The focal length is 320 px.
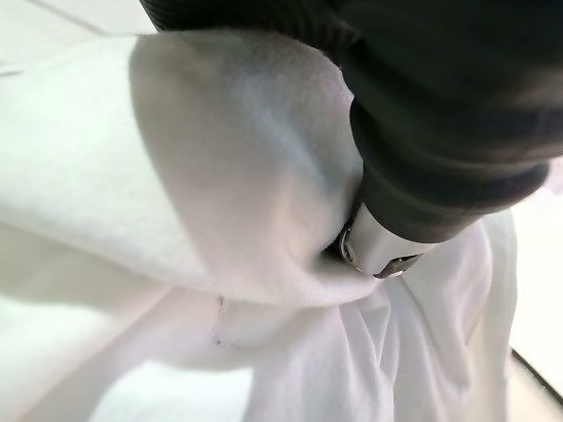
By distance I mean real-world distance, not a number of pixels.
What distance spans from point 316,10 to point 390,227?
4.6cm

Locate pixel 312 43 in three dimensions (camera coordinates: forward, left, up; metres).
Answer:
(0.073, -0.007, 0.038)

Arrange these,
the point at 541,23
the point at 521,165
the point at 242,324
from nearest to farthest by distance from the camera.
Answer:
the point at 541,23
the point at 521,165
the point at 242,324

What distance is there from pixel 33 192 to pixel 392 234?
0.306 feet

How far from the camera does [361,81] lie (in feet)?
0.201

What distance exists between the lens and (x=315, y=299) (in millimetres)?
81

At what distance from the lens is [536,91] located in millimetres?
46

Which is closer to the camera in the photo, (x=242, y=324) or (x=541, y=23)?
(x=541, y=23)

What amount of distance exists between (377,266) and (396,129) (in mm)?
41

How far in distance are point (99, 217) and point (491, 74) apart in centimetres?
8.8

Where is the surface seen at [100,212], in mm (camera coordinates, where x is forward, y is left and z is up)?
(84, 46, 0)

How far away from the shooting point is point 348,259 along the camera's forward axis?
8.9cm

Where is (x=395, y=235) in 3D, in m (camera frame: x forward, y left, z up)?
(0.070, -0.026, -0.006)

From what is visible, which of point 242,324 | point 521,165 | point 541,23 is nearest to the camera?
point 541,23

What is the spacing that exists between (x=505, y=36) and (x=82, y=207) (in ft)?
0.310

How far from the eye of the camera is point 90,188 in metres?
0.085

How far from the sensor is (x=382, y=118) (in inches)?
2.41

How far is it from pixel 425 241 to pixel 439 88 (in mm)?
35

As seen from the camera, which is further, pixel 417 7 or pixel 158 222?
pixel 158 222

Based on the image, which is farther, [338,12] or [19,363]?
[19,363]

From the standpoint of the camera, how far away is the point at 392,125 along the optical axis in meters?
0.060

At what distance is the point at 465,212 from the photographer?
6.9cm

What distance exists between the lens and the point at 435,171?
0.064 meters
